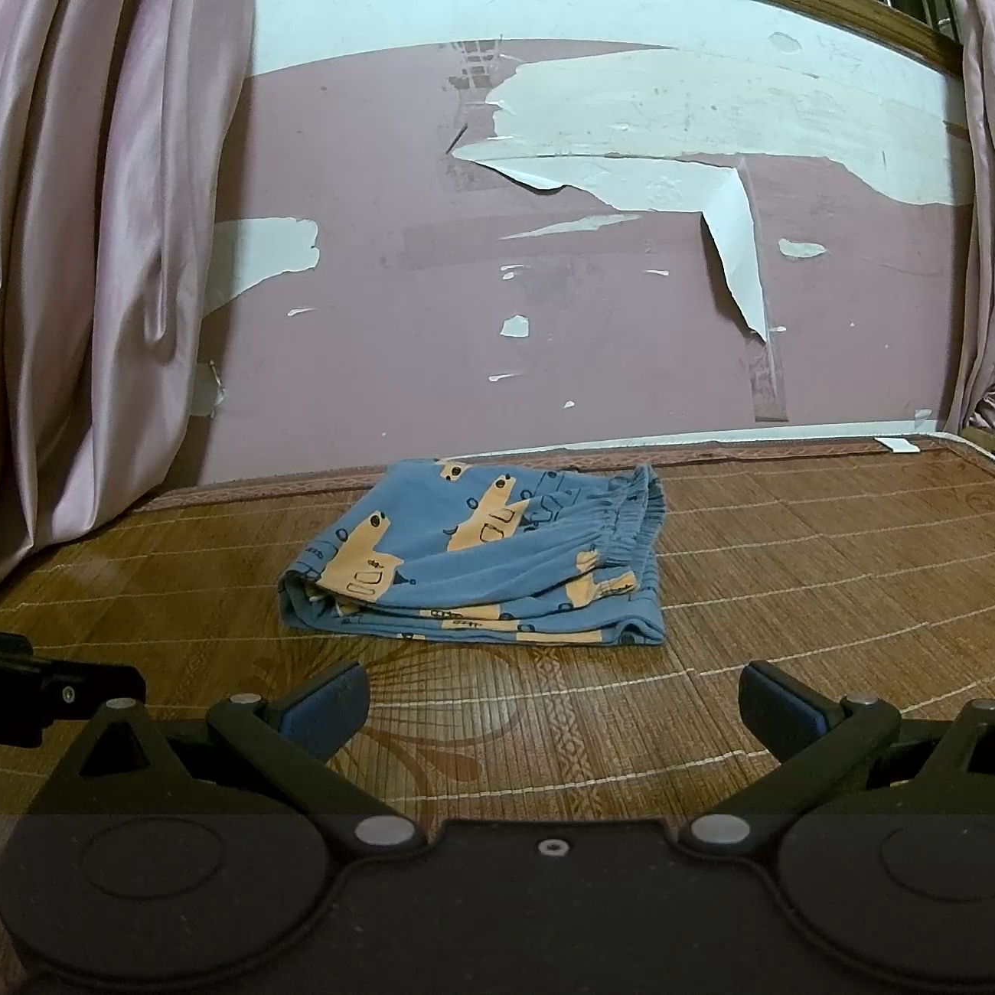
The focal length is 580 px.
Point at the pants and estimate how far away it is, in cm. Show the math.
Position in the image: (478, 558)
Endpoints: (303, 549), (655, 556)
Size in the image = sqrt((655 - 303)^2 + (556 - 549)^2) = 352 px
Real size ≈ 19.7 cm
Depth = focal length * real size / size in the image = 580 * 19.7 / 352 = 32.5 cm
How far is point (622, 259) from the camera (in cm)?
52.2
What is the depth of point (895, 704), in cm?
23.0
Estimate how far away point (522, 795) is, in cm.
19.9
